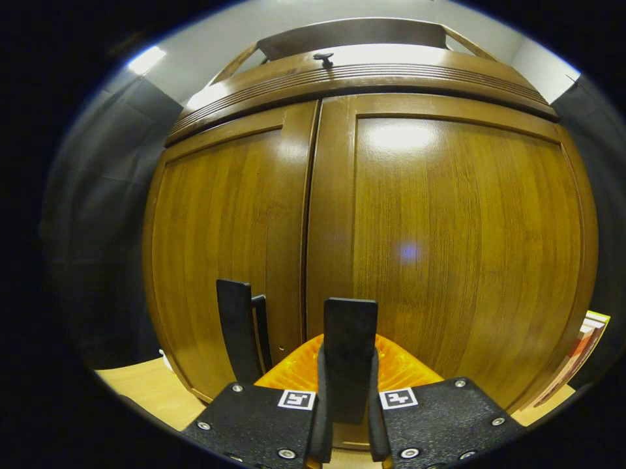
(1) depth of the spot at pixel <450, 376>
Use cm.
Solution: 10.7 centimeters
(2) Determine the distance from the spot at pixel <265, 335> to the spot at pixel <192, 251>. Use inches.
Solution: 5.2 inches
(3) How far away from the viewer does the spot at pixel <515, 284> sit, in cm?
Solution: 10.0 centimeters
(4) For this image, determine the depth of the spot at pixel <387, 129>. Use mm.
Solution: 150 millimeters
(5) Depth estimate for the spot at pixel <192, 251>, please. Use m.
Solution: 0.210 meters
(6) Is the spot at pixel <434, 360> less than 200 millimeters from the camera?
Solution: yes
